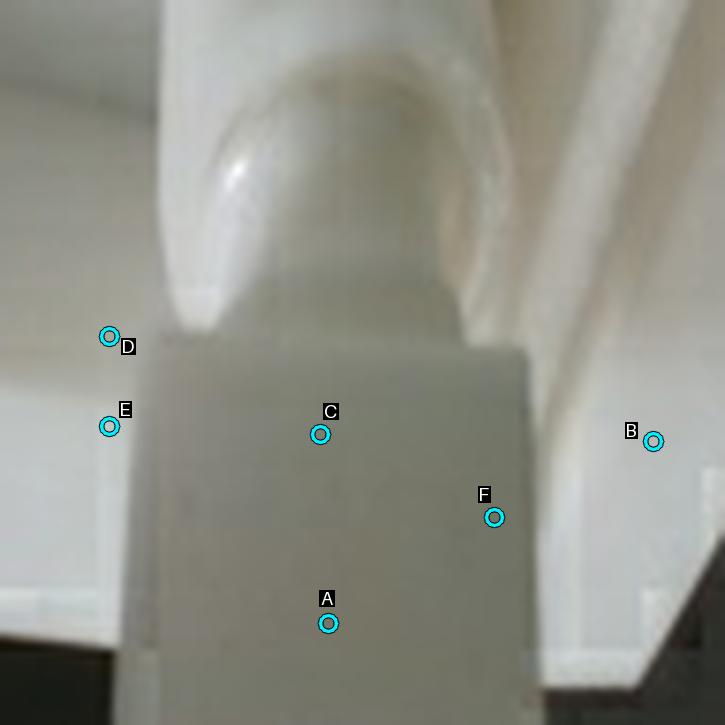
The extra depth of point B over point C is 4 cm.
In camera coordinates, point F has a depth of 9 cm.
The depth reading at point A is 9 cm.
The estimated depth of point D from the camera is 13 cm.
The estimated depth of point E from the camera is 13 cm.
